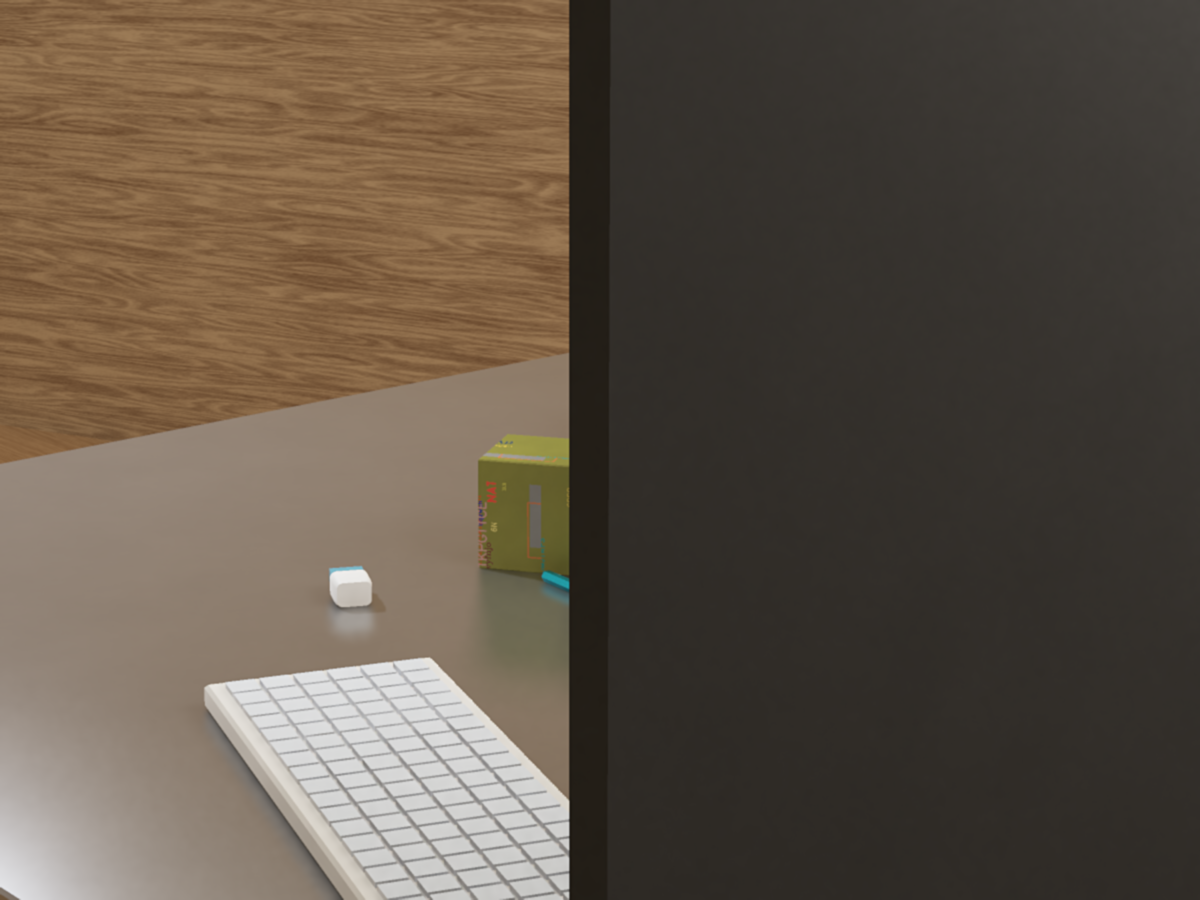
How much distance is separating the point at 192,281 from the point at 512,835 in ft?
12.18

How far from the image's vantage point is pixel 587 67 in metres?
0.91

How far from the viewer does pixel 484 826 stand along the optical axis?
1.38 m

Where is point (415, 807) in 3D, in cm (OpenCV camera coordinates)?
(-8.9, 17.3, 139.8)

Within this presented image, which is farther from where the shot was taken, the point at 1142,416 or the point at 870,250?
the point at 1142,416

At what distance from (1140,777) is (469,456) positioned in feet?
3.20

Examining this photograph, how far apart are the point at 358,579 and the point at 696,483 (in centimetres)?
80.6

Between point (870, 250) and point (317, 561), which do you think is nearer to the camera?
point (870, 250)

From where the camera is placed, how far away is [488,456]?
5.924 feet

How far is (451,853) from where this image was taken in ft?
4.41

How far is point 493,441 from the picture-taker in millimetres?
2111

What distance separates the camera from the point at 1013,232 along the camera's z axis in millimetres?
1038

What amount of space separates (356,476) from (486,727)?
0.55m

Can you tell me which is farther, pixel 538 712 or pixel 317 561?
pixel 317 561

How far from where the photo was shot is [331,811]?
1393mm

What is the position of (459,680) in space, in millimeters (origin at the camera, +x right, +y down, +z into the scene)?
(-79, 129, 1621)

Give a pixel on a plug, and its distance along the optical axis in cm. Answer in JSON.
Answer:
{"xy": [350, 586], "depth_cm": 173.9}

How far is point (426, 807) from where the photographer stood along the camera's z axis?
4.589 ft
